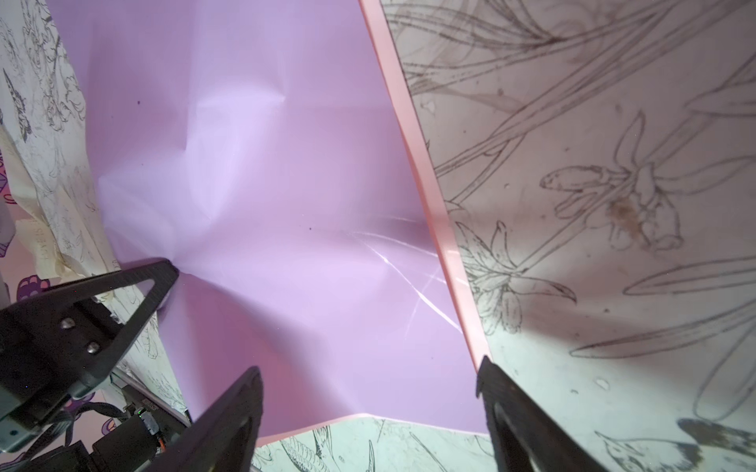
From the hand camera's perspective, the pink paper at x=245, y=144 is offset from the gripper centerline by 61 millimeters up.
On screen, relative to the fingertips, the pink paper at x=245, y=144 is higher.
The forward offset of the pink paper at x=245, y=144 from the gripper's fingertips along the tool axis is 89 millimeters.
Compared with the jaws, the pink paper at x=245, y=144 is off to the left.
